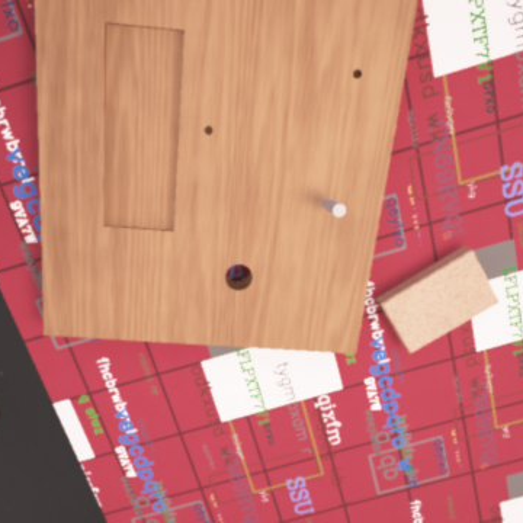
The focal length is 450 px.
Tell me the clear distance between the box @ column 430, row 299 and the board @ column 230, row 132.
~1.2 centimetres
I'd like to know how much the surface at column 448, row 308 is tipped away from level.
~0°
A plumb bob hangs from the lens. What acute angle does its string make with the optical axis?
~17°
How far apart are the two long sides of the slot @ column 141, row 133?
~3.8 centimetres
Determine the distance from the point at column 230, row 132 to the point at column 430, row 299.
~15.2 centimetres
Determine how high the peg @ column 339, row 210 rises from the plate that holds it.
~2.2 centimetres
